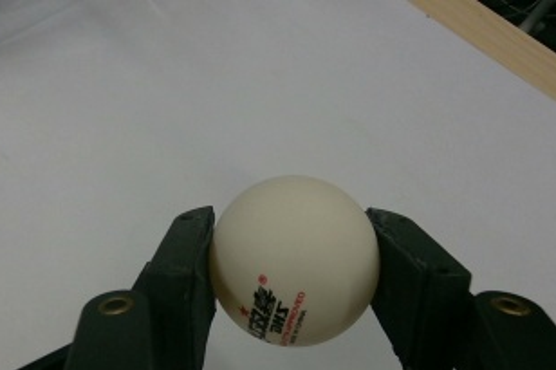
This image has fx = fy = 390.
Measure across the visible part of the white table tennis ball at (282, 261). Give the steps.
Real size: about 3.5 cm
Opposite edges: (210, 261), (378, 261)
Apparent size = 378 - 210 = 168 px
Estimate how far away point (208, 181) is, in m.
0.20
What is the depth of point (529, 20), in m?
1.31
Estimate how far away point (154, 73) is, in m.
0.23
